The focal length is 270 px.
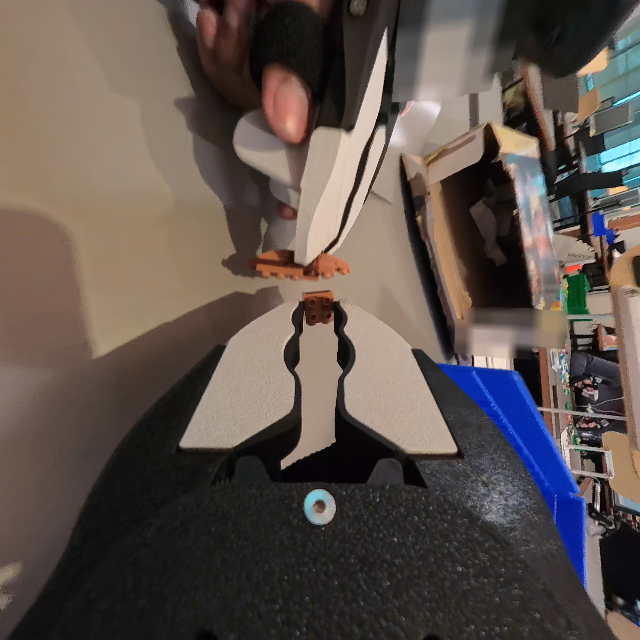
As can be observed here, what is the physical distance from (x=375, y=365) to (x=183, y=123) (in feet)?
0.566

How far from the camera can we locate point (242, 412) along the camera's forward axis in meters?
0.071

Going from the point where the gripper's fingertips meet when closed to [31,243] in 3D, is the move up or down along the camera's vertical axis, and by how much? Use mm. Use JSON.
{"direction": "up", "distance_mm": 23}

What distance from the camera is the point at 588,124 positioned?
3.295 m

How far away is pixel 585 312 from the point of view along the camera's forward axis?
1.546m

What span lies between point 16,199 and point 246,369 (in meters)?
0.120

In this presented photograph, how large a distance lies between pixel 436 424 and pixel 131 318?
138mm

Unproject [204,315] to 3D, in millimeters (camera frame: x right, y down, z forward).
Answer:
(-65, -3, 152)

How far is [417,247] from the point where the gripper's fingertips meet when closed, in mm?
222

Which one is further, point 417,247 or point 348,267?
point 417,247

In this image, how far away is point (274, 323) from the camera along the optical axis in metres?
0.106

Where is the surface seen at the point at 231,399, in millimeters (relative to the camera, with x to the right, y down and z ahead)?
(-25, 22, 75)

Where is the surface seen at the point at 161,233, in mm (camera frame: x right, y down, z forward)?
(-84, -45, 141)

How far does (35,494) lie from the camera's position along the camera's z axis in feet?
0.343

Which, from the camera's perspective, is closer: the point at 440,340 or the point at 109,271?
the point at 109,271

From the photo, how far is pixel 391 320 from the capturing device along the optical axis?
271mm

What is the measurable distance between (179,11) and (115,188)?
122mm

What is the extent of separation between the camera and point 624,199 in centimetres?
266.9

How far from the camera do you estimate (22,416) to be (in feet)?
0.341

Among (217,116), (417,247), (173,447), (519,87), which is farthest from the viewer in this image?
(519,87)

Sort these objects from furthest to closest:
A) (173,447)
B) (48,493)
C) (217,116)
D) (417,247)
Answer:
(417,247) > (217,116) > (48,493) > (173,447)

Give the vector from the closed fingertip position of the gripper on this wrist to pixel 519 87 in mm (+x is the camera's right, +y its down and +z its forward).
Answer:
(2769, -3213, 3576)

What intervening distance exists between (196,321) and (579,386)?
2.332 m

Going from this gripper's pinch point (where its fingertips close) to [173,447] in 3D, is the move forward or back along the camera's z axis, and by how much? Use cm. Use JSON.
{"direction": "back", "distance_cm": 8.2}

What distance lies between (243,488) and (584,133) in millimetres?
4988

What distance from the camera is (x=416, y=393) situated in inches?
3.09

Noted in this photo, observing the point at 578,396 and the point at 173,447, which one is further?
the point at 578,396
